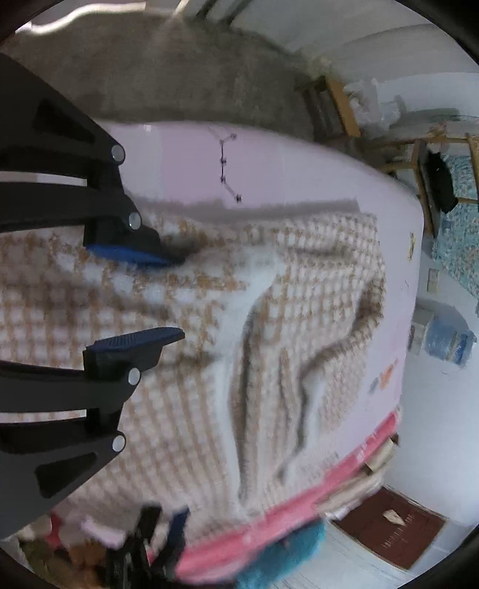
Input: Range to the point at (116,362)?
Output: 71 millimeters
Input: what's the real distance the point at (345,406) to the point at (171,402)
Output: 201 millimeters
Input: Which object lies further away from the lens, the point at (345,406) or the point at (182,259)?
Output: the point at (345,406)
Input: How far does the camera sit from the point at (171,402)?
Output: 132 millimeters
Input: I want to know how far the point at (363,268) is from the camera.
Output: 189 millimeters
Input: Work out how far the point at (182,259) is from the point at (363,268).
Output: 170 millimeters
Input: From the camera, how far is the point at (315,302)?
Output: 165 millimeters
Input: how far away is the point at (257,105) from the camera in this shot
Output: 583 millimeters
